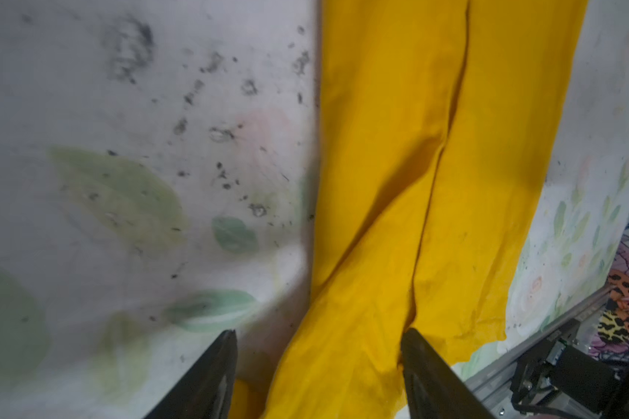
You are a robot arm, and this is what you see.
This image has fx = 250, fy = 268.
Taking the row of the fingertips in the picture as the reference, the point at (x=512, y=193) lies above it.
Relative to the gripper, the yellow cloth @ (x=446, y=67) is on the right.
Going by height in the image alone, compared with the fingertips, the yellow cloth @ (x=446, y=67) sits higher.
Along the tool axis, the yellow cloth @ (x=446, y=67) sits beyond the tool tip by 0.086 m.
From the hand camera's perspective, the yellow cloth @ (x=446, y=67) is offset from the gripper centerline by 0.089 m up.
